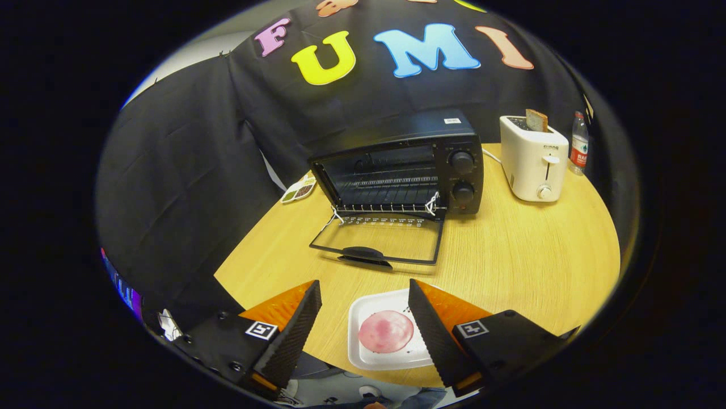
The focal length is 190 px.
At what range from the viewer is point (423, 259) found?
29.5 cm

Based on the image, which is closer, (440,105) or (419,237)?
(419,237)

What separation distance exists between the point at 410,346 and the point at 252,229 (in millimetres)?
673

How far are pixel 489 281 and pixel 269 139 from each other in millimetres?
1197

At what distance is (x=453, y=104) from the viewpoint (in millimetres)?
532

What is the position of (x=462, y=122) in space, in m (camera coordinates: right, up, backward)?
(0.165, 0.178, -0.258)

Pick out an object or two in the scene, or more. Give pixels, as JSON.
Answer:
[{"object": "clear glass door", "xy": [380, 241]}]

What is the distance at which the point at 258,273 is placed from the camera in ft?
1.32

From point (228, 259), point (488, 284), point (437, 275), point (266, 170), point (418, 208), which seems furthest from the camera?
point (266, 170)

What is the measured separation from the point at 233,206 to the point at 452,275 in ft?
3.47

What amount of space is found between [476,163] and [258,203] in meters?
1.08

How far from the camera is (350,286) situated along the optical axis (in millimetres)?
302

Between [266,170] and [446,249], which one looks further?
[266,170]

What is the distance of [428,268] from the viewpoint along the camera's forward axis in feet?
0.93

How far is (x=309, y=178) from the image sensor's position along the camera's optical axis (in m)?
0.78

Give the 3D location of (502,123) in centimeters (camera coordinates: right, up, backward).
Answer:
(32.4, 24.3, -30.7)

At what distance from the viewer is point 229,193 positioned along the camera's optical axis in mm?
807

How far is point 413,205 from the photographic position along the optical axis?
343mm
